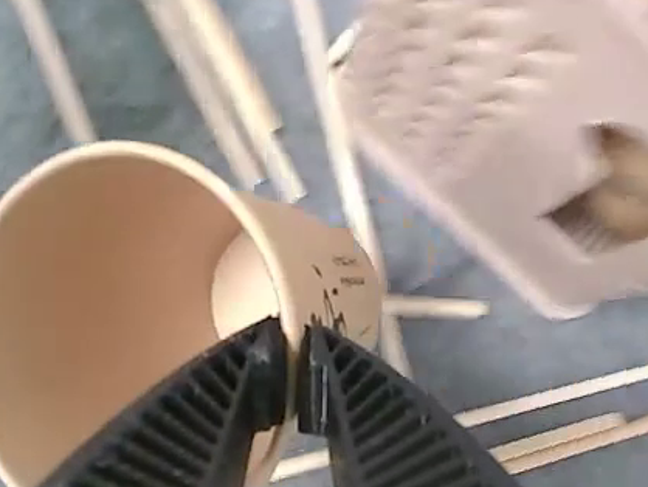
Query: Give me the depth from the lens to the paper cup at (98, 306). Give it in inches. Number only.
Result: 7.4
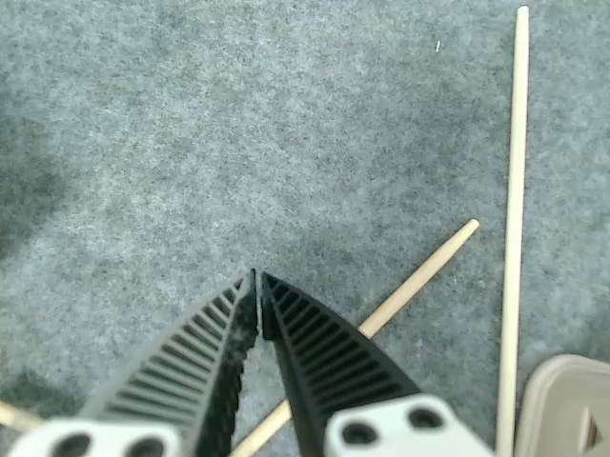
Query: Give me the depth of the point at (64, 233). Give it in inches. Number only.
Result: 6.0
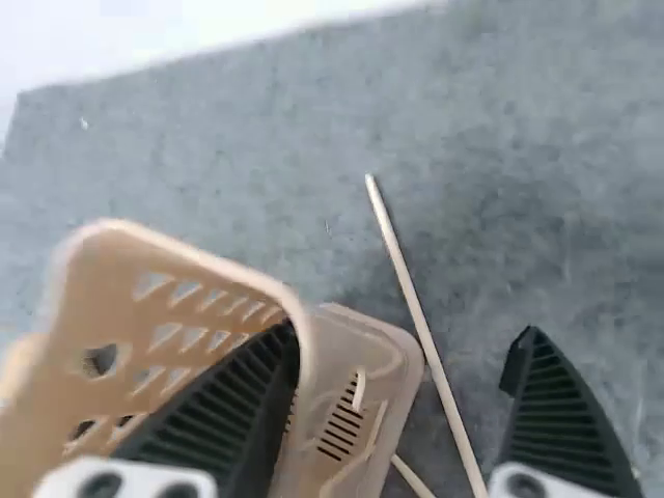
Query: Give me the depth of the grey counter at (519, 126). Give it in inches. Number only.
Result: 9.8
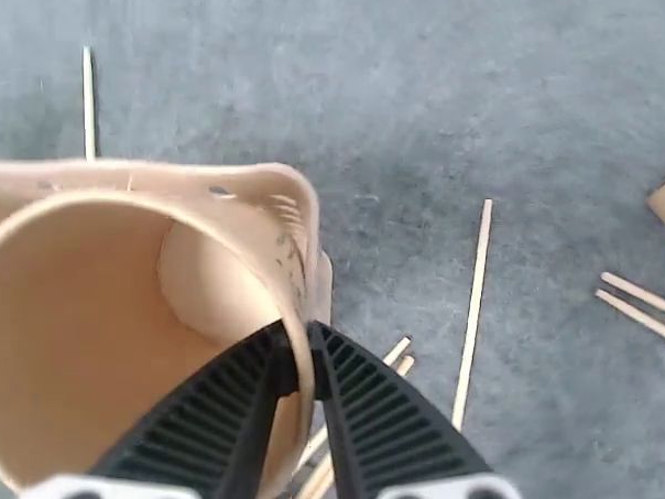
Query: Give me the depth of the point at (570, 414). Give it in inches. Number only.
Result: 11.8
